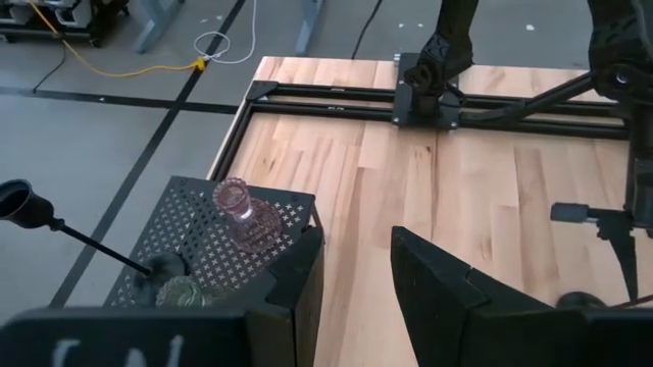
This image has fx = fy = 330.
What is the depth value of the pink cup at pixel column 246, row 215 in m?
Depth: 0.37 m.
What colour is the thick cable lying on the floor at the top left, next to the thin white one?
Yellow
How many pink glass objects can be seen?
Just one
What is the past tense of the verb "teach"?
The past tense of "teach" is "taught".
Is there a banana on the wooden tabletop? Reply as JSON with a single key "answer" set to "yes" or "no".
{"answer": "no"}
